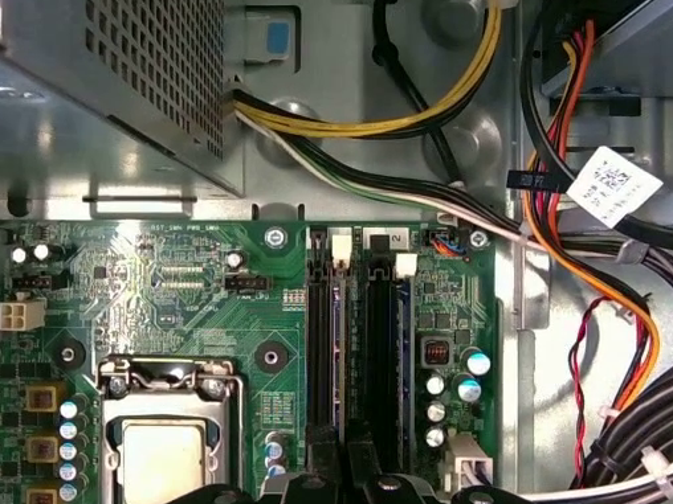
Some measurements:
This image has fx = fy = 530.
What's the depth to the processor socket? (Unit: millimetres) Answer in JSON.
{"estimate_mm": 183}

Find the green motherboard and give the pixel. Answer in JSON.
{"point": [153, 277]}

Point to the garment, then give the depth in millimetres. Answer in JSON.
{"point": null, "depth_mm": null}

